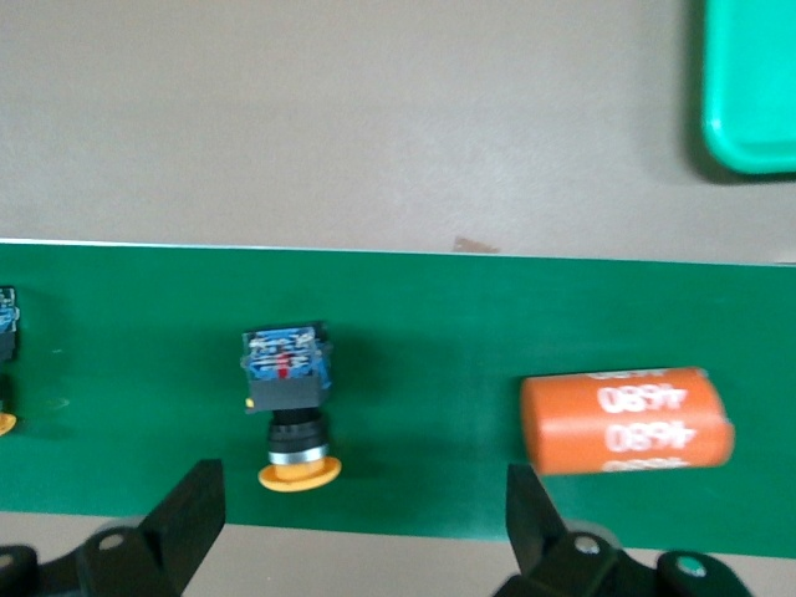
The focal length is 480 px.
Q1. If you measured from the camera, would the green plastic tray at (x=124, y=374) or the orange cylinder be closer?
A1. The orange cylinder

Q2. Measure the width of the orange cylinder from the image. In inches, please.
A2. 1.7 inches

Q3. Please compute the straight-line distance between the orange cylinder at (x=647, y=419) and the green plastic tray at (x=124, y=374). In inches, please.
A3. 10.1 inches

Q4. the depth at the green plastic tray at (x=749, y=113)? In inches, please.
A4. 11.5 inches

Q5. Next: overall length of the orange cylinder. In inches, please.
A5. 3.4 inches

